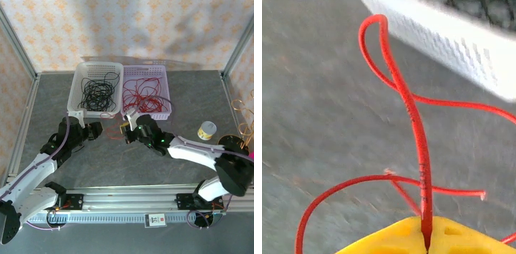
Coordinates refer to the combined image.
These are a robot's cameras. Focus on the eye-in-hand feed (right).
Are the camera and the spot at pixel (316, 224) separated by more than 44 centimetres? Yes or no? No
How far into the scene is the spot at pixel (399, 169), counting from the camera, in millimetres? Estimated at 243 millimetres.
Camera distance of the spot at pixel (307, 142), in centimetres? 29 centimetres or so.
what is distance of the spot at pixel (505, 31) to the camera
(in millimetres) Somewhere near 274 millimetres.
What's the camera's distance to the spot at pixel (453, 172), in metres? The depth is 0.23 metres.
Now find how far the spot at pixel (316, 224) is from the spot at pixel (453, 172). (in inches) My estimate is 5 inches.
